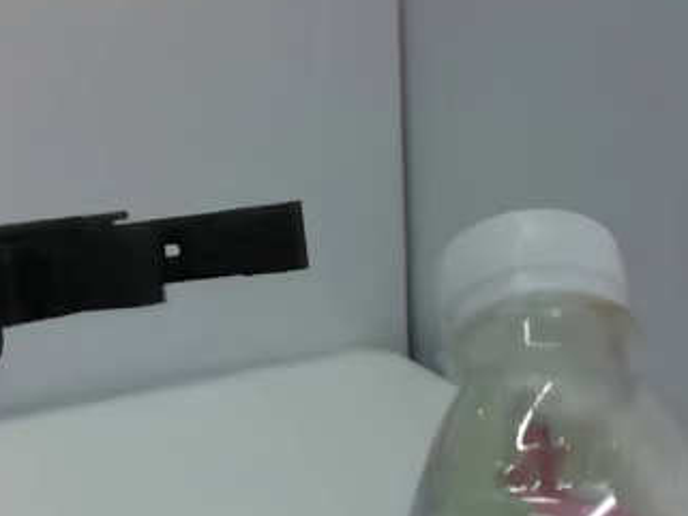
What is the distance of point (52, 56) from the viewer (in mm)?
787

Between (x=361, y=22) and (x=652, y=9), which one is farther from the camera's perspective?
(x=361, y=22)

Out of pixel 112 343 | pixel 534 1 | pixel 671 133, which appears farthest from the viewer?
pixel 112 343

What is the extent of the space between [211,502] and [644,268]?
0.261 m

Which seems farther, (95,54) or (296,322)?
(296,322)

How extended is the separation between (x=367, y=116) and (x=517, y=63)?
14.4cm

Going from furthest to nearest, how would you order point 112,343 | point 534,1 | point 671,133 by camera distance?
1. point 112,343
2. point 534,1
3. point 671,133

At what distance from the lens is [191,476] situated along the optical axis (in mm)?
723

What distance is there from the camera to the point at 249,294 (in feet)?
2.881

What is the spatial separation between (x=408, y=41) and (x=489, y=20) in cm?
10.0

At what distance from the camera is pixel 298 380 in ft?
2.872

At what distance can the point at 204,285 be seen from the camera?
33.97 inches

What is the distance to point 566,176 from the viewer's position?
29.21 inches

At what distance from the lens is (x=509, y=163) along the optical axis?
792 mm

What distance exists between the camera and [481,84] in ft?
2.644

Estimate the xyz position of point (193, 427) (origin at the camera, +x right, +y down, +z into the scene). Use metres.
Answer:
(-0.093, 0.105, 0.797)

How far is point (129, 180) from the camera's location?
2.707 feet

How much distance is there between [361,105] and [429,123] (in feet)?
0.158

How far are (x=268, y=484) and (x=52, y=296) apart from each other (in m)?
0.384

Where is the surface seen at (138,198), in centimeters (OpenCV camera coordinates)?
(-13.1, -3.8, 83.0)

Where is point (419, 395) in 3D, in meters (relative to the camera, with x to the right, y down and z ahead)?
(0.049, 0.089, 0.841)

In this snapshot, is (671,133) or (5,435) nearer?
(671,133)

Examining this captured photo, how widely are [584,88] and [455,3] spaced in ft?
0.452
